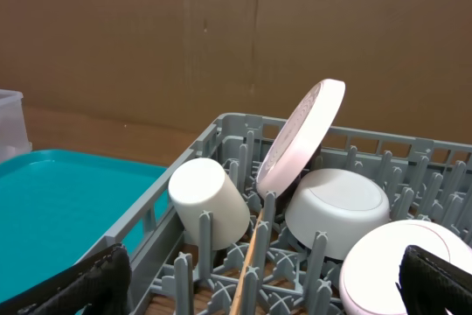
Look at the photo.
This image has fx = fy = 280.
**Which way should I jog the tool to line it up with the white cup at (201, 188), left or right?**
left

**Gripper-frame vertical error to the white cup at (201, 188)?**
down: 2.6 inches

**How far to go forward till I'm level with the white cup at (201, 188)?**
6.2 inches

